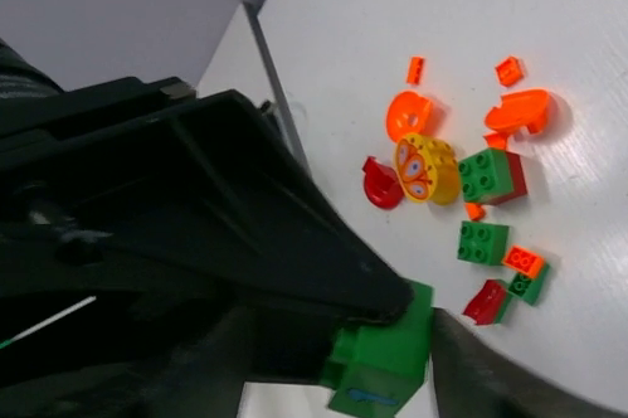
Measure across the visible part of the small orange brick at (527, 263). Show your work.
Physical size ≈ 2.7 cm
Edges: (507, 253), (541, 270)
Size in the image = √((541 - 507)² + (270 - 253)²) = 38 px
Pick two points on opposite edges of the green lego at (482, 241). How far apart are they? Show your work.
Physical size ≈ 3.0 cm
Edges: (480, 263), (485, 225)
Size in the image = √((485 - 480)² + (263 - 225)²) = 38 px
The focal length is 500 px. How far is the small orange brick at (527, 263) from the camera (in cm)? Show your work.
Distance from the camera = focal length · physical size / size in the image = 500 · 2.7 / 38 = 35.5 cm
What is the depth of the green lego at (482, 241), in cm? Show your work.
Distance from the camera = focal length · physical size / size in the image = 500 · 3.0 / 38 = 39.5 cm
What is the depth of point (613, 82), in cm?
32.0
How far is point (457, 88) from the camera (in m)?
0.419
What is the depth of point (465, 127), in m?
0.413
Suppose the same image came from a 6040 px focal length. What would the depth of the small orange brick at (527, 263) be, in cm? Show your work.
Distance from the camera = focal length · physical size / size in the image = 6040 · 2.7 / 38 = 429.2 cm
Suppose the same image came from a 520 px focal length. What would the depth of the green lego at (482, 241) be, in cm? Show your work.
Distance from the camera = focal length · physical size / size in the image = 520 · 3.0 / 38 = 41.1 cm
